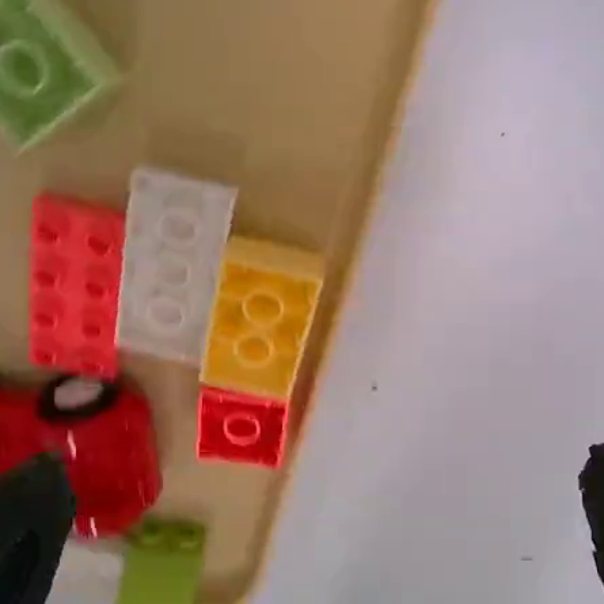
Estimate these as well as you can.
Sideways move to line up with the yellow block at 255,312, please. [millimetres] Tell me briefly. 22 millimeters to the left, approximately.
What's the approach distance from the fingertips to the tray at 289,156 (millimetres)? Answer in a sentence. That'd be 93 millimeters.
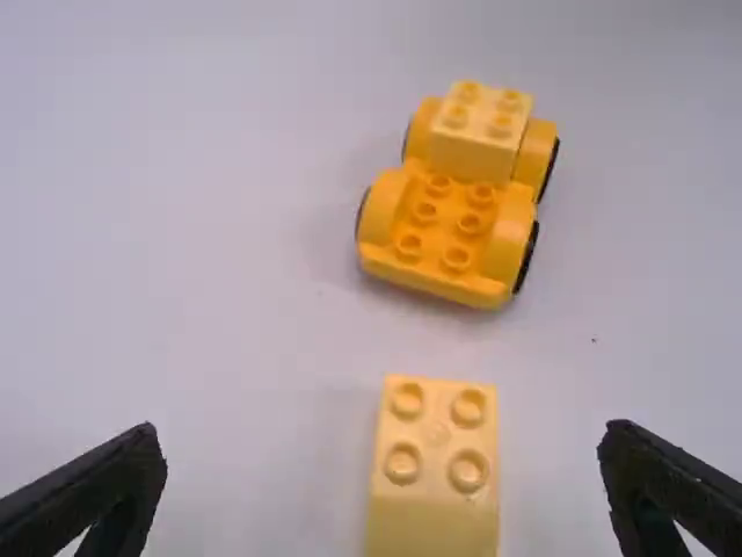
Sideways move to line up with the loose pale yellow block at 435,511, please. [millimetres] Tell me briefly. 13 millimeters to the right, approximately.
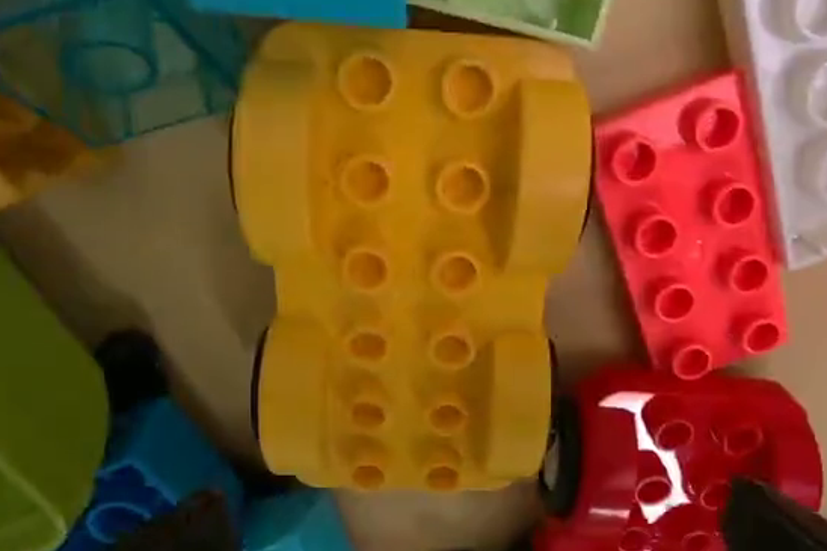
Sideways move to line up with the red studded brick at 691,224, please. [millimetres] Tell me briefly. 44 millimeters to the right, approximately.
